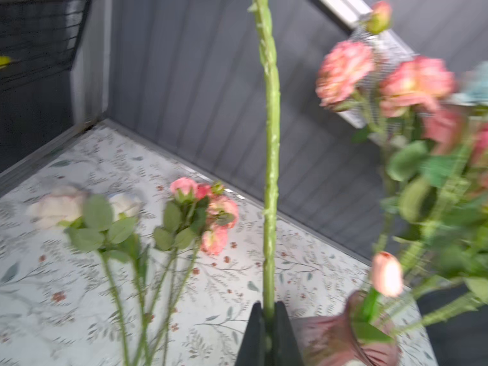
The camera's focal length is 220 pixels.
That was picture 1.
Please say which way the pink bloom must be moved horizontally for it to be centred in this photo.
left

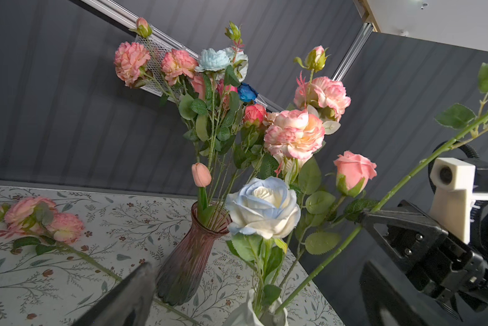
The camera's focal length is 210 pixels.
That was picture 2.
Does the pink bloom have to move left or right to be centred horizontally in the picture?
right

